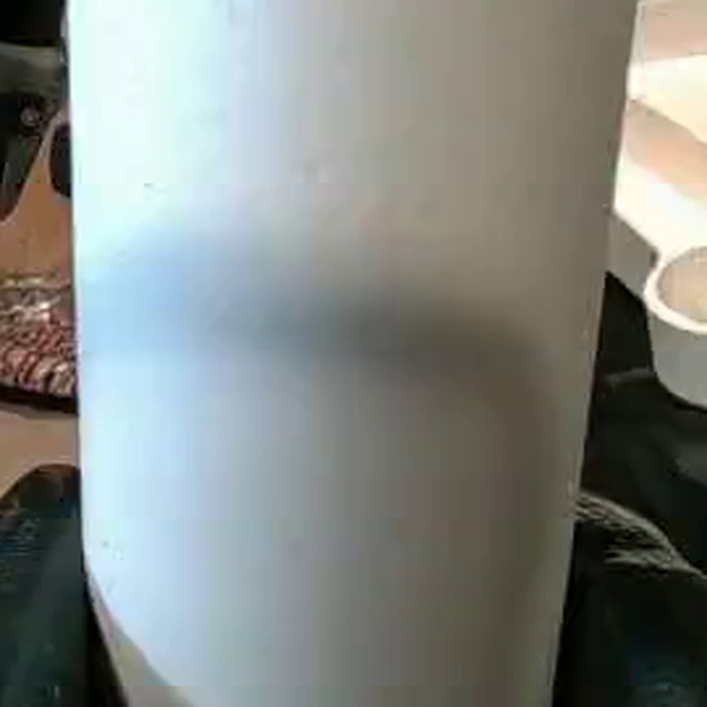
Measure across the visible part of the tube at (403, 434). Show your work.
Physical size ≈ 3.7 cm
Edge pixels: (82, 434), (582, 434)
Apparent size = 582 - 82 = 500 px
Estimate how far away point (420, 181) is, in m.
0.06
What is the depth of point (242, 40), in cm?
6.2
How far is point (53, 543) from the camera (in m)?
0.08
